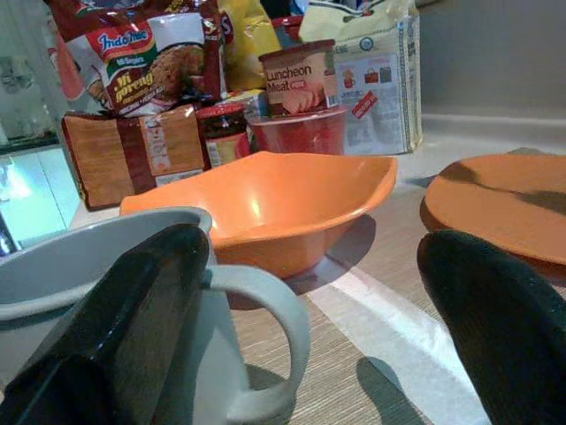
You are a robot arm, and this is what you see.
Check which of the brown tin at <297, 77> and the white carton at <379, 88> is farther from the camera. -> the white carton
In this picture, how far from the camera is the surface at <324, 296>? No need to be exact. -> roughly 0.22 m
Can you tell how far the surface at <160, 128> is from the camera? No need to be exact. -> roughly 0.46 m
Now find how far the brown tin at <297, 77> is from the white carton at <379, 88>. No need to be exact. -> roughly 0.13 m
depth of the surface at <279, 408>
No need to be exact. -> roughly 0.12 m
the surface at <368, 55> further than 1 m from cam
Reply YES or NO. -> NO
